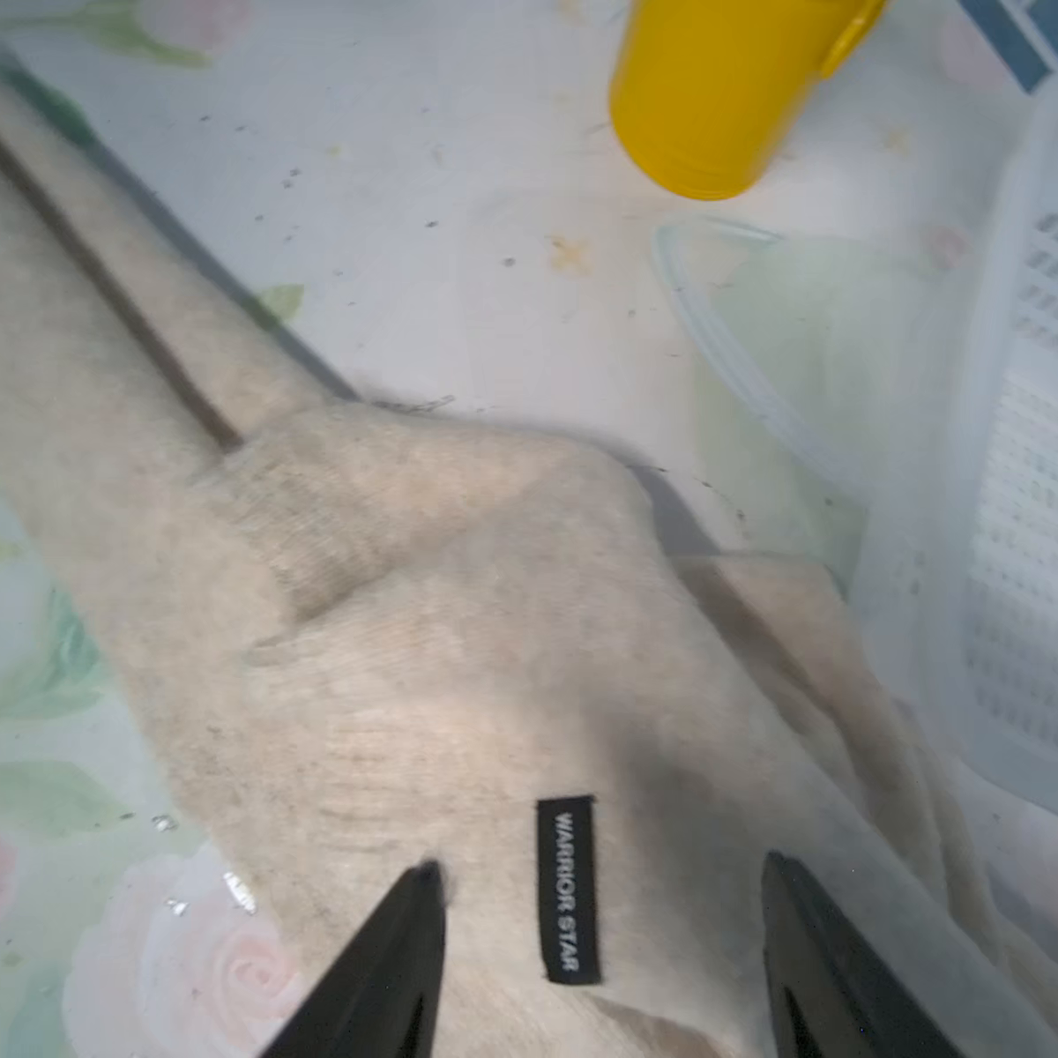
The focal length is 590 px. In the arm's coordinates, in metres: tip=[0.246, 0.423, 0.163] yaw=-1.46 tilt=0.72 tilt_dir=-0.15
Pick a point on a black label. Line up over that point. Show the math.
Black label: at (568, 887)
Going straight down, the gripper lands at: (531, 807)
Gap right in the picture ≈ 0.009 m
Gap up in the picture ≈ -0.017 m
Picture right, in the arm's axes = (cos(yaw), sin(yaw)) = (cos(-1.46), sin(-1.46)) = (0.111, -0.994)
Picture up, in the arm's axes = (-sin(yaw), cos(yaw)) = (0.994, 0.111)
Move = gap right * picture right + gap up * picture up = 0.009 * (0.111, -0.994) + (-0.017) * (0.994, 0.111) = (-0.016, -0.011) m
Goal = tip + move = (0.246, 0.423) + (-0.016, -0.011) = (0.230, 0.412) m
Length of the move = sqrt((-0.016)^2 + (-0.011)^2) = 0.019 m
Lined up already (within 0.02 m)? 0.019 < 0.02, so yes
